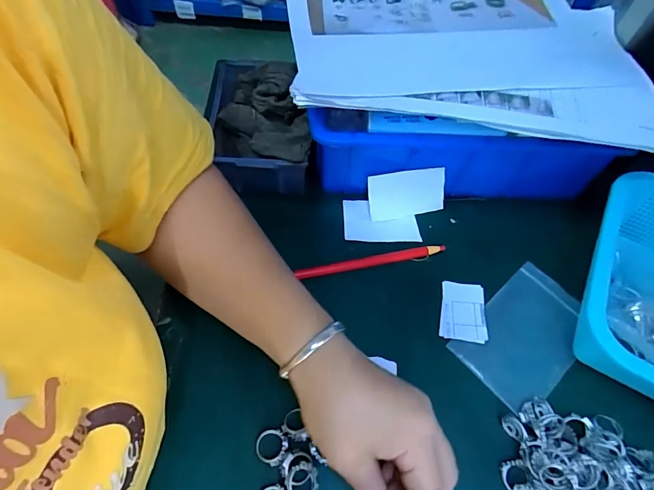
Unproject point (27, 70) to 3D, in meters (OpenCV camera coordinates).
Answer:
(-0.094, -0.055, 0.124)

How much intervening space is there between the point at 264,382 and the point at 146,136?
0.636 ft

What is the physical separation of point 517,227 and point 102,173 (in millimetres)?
361

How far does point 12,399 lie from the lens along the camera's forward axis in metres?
0.133

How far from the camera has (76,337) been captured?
6.08 inches

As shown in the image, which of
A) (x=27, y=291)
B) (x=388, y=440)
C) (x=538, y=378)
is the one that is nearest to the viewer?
(x=27, y=291)

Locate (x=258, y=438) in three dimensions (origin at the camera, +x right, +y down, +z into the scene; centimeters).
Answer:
(-4.9, 13.9, 28.1)

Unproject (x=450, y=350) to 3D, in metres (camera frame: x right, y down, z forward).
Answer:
(0.102, 0.087, 0.323)

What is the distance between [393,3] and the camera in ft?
1.336

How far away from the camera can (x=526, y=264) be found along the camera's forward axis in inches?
14.40

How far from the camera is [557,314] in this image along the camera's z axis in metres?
0.346

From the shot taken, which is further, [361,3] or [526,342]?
[361,3]

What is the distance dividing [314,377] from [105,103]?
17.5 centimetres

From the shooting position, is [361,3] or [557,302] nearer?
[557,302]

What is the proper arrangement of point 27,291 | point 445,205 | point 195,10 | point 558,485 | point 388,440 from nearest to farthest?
point 27,291 < point 388,440 < point 558,485 < point 445,205 < point 195,10

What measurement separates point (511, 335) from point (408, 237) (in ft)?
0.406

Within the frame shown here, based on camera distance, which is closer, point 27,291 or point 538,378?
point 27,291

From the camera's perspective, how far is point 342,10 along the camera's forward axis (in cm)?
40.5

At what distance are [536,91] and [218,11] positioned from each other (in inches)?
77.71

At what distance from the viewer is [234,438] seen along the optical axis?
28.4 cm

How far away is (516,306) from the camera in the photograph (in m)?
0.348

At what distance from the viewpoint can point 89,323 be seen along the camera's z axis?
159mm

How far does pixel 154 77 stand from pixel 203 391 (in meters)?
0.223
